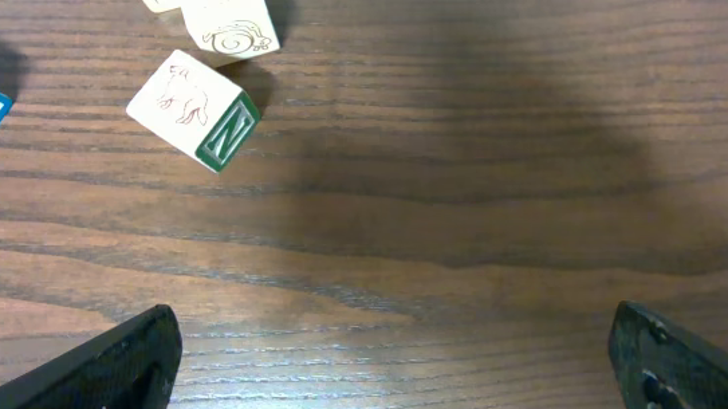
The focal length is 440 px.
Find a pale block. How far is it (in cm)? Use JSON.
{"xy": [195, 109], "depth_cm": 15.3}
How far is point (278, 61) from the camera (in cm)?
19.2
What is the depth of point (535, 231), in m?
0.182
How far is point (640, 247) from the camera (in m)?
0.183
